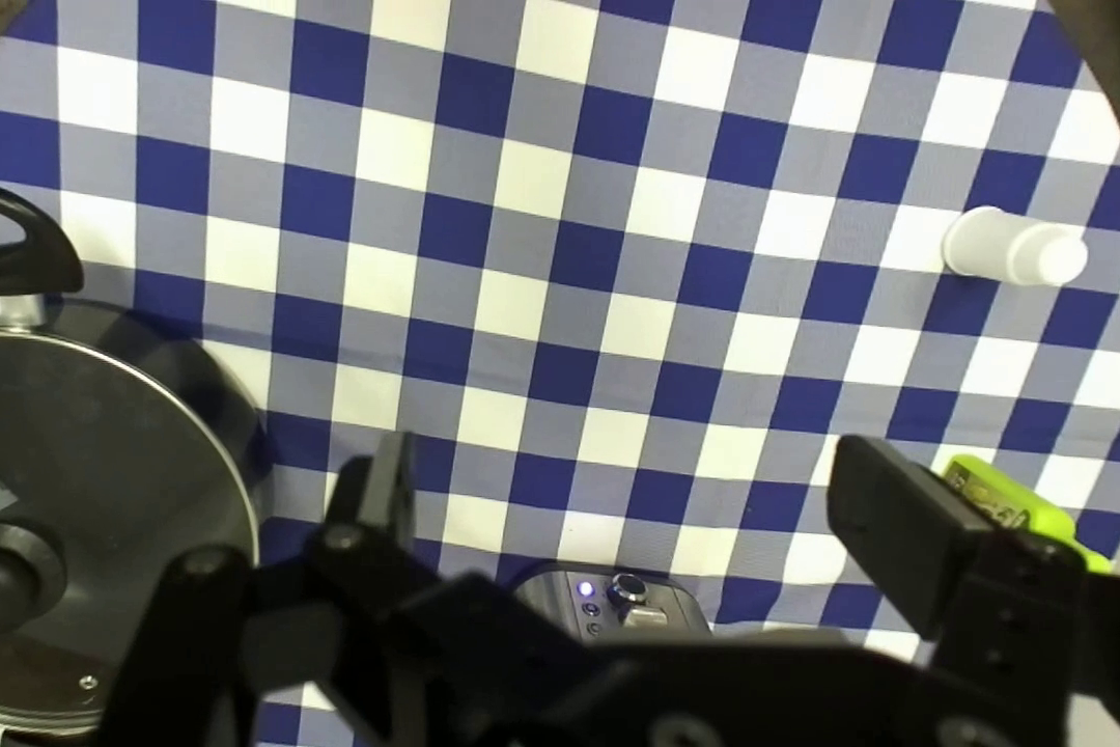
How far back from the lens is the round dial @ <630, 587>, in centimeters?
about 51.5 cm
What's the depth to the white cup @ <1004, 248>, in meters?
about 0.456 m
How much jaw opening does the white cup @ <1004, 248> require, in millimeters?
about 40 mm
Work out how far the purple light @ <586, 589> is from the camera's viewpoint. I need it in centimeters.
about 52.3 cm
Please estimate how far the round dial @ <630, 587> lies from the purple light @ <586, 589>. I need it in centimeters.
about 3.0 cm
